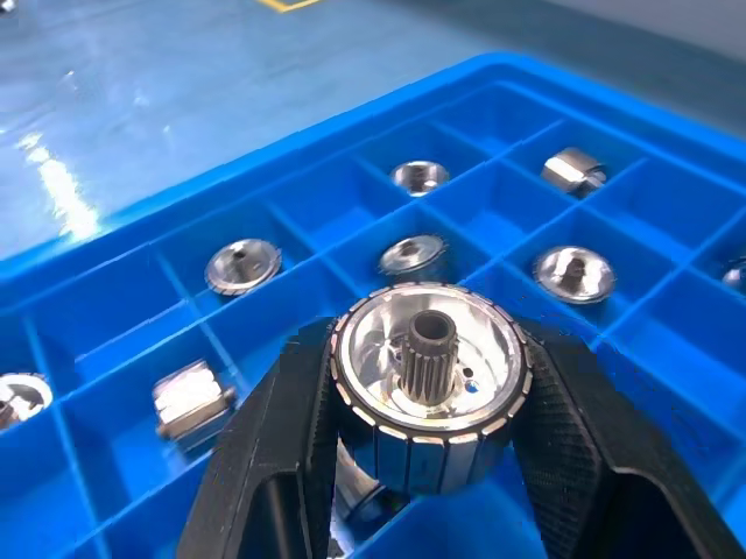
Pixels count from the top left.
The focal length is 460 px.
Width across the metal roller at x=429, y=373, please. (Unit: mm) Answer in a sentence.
Width-wise, the metal roller at x=429, y=373 comes in at 32 millimeters.
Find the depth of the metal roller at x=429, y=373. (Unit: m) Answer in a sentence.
Along the camera's viewing axis, the metal roller at x=429, y=373 is 0.073 meters out.
